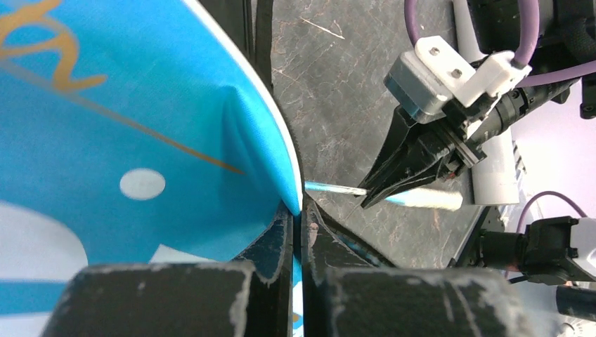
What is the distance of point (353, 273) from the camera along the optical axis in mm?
33

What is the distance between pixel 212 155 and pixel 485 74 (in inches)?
5.83

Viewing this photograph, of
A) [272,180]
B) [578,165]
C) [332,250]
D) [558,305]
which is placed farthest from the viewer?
[558,305]

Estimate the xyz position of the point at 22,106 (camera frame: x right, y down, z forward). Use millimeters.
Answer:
(-135, -30, 145)

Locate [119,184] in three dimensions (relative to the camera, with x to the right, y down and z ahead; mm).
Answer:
(-99, 8, 162)

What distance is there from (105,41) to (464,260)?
0.538 metres

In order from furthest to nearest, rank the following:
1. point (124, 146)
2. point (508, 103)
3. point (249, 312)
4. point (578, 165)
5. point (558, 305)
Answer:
1. point (558, 305)
2. point (578, 165)
3. point (508, 103)
4. point (124, 146)
5. point (249, 312)

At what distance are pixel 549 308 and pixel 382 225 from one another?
627mm

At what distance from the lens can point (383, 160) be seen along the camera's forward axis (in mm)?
282

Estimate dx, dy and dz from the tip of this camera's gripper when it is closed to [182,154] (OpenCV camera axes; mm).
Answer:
(-61, -27, 9)

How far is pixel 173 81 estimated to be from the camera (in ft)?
0.471

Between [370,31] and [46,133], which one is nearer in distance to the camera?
[46,133]

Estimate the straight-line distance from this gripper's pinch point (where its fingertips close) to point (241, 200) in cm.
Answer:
3.0

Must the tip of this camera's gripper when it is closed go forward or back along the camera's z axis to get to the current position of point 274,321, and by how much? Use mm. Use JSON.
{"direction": "back", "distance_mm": 95}

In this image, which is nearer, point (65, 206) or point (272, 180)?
point (272, 180)

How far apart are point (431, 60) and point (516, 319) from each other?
0.174 metres

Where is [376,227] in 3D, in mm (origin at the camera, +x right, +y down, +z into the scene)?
(92, 72, 381)

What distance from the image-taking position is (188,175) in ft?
0.528

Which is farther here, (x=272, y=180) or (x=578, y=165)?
(x=578, y=165)

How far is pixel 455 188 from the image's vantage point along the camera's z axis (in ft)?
1.632

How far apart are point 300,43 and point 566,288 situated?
86.2 cm

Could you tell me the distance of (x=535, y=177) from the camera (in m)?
0.708

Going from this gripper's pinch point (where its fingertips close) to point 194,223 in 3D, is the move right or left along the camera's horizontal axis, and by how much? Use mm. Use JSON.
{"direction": "left", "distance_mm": 57}

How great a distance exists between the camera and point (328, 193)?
33.9 cm

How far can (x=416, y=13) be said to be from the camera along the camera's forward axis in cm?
48.9

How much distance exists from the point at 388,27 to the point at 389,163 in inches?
10.40

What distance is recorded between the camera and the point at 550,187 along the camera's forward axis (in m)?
0.699
